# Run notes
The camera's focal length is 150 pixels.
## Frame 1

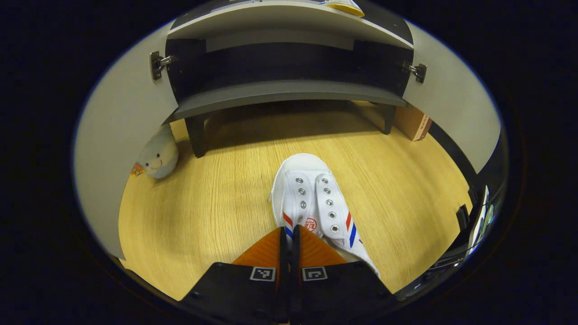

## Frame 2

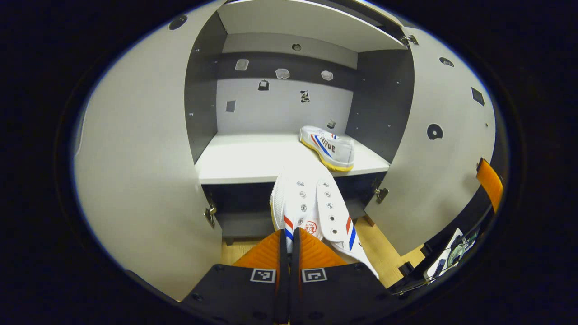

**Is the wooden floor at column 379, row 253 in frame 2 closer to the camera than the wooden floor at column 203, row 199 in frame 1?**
No

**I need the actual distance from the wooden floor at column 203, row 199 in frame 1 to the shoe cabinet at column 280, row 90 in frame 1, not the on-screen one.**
About 234 mm

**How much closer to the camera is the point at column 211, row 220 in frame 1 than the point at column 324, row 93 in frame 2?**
275 mm

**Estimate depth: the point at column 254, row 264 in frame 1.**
About 74 mm

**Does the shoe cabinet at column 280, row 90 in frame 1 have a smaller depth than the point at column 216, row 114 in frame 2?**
Yes

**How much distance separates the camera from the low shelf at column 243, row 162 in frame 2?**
About 324 mm

